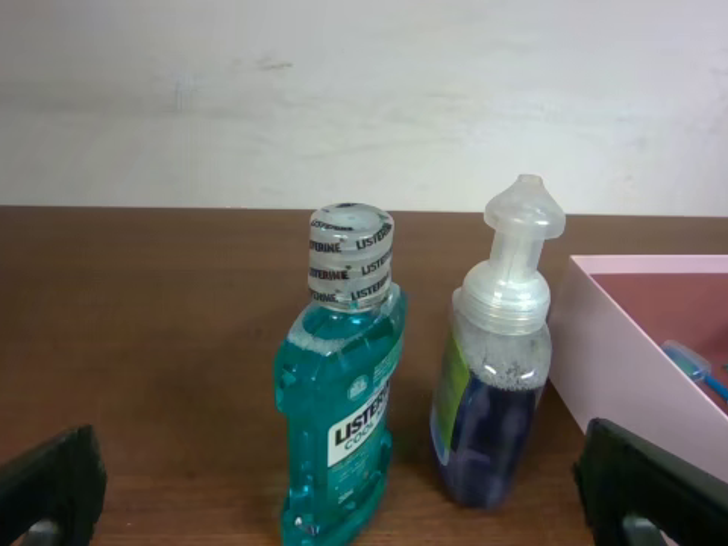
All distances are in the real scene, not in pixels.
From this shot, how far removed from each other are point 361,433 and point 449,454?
83 mm

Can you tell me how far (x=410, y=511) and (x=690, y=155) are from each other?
605 mm

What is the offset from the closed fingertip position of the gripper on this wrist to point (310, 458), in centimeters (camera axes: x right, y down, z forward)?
(-1.8, 4.2, 10.5)

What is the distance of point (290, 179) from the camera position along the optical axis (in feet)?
1.998

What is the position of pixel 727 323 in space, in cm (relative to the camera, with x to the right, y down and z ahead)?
(28.3, 4.0, 39.2)

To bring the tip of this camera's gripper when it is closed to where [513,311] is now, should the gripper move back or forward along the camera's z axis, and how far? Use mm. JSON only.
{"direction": "forward", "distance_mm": 134}

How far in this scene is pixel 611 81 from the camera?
0.583 meters

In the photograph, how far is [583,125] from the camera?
0.606m

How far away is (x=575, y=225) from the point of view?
0.631 metres

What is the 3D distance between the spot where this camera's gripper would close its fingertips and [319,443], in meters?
0.105

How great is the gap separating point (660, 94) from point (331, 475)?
24.12 inches

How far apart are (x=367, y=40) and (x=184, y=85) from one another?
211 millimetres

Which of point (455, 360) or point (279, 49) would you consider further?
point (279, 49)

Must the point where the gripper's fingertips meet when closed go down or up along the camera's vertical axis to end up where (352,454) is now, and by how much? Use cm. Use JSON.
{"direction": "down", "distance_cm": 4.4}

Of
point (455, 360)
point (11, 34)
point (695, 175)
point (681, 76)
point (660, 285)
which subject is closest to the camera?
point (455, 360)

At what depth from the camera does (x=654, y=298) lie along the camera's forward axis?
36.9cm

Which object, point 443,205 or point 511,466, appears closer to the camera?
point 511,466

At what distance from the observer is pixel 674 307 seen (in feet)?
1.238

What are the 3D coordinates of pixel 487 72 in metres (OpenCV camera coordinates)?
(0.140, -0.229, 0.566)

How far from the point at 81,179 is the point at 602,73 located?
0.633 metres

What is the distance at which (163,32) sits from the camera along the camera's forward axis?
51.6 cm

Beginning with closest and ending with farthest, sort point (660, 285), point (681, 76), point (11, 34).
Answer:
point (660, 285)
point (11, 34)
point (681, 76)

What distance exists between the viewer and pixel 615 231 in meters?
0.623

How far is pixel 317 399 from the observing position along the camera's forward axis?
18.2 centimetres

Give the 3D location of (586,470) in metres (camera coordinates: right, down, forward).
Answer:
(0.042, 0.038, 0.095)

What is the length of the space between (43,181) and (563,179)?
0.648 meters

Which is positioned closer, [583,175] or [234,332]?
[234,332]
